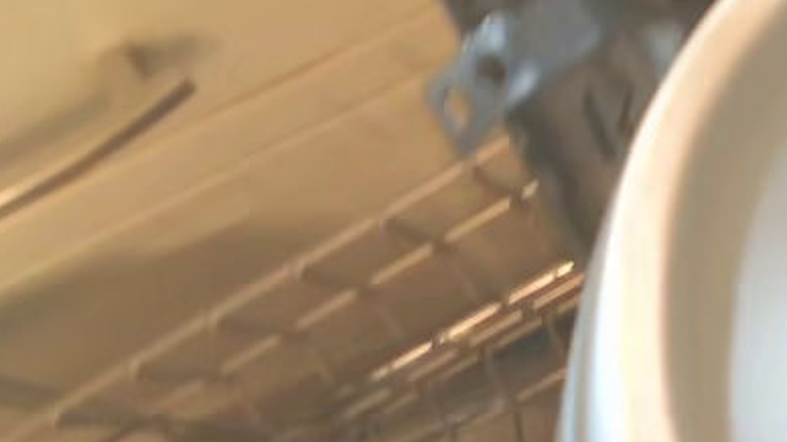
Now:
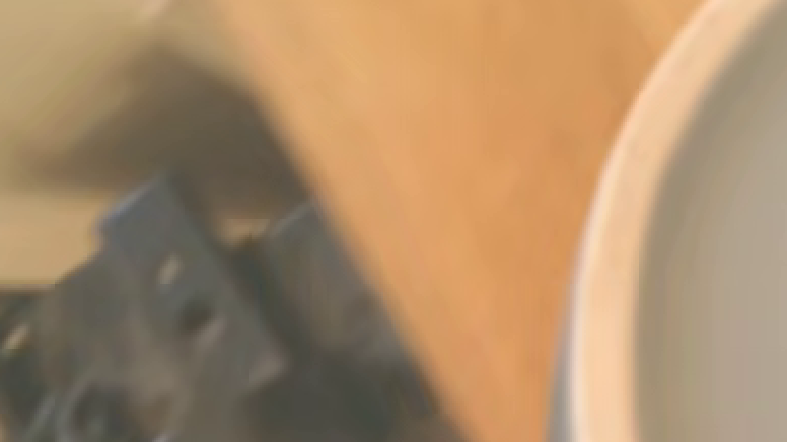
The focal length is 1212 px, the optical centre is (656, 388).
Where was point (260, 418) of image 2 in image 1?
out of view
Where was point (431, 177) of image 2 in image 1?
out of view
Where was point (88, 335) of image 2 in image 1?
out of view
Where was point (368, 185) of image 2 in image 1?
out of view
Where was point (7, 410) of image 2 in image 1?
out of view
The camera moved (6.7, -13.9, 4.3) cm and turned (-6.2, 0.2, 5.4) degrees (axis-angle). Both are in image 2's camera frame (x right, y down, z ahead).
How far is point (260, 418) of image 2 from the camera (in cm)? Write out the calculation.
In image 1: out of view, so can't triangulate
Estimated depth: about 23.2 cm
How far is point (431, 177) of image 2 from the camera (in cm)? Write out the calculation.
In image 1: out of view, so can't triangulate
Estimated depth: about 17.1 cm
